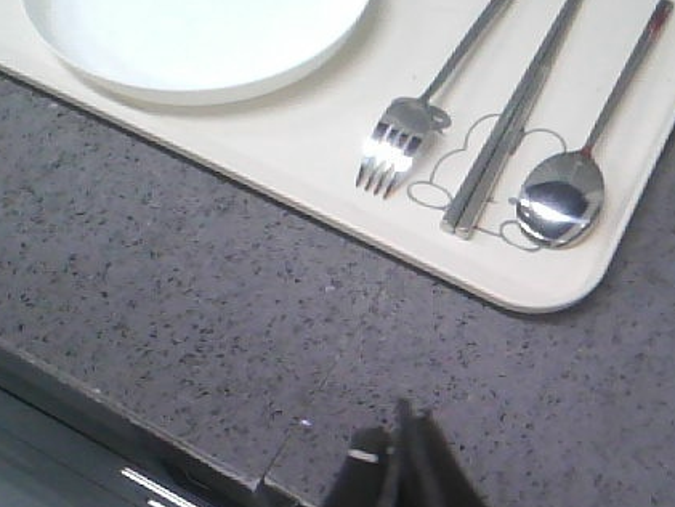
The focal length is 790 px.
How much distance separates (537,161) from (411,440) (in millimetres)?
291

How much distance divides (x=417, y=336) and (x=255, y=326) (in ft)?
0.22

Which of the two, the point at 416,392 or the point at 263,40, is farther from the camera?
the point at 263,40

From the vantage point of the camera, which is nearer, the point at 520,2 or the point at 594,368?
the point at 594,368

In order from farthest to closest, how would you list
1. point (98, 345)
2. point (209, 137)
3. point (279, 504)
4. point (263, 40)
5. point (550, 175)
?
point (263, 40), point (209, 137), point (550, 175), point (98, 345), point (279, 504)

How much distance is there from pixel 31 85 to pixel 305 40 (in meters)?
0.14

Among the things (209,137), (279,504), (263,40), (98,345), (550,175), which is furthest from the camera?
(263,40)

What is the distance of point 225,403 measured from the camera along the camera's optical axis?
1.030 ft

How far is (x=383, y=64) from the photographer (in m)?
0.41

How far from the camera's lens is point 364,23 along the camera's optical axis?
16.76 inches

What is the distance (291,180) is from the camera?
14.57 inches

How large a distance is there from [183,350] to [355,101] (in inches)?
5.99

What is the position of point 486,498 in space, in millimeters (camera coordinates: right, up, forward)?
(56, -91, 291)

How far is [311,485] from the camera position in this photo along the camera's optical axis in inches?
11.63

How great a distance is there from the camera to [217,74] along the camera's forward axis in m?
0.40

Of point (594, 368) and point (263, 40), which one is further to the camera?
point (263, 40)

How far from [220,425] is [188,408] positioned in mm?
15

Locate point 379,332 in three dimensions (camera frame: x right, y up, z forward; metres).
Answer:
(0.017, -0.033, 0.329)

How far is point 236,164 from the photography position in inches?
14.76

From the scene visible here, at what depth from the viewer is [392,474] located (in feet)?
0.31

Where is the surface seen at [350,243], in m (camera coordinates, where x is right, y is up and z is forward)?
(0.006, 0.005, 0.353)

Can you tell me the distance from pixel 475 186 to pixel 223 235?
11.7 centimetres

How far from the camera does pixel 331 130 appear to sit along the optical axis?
386 mm
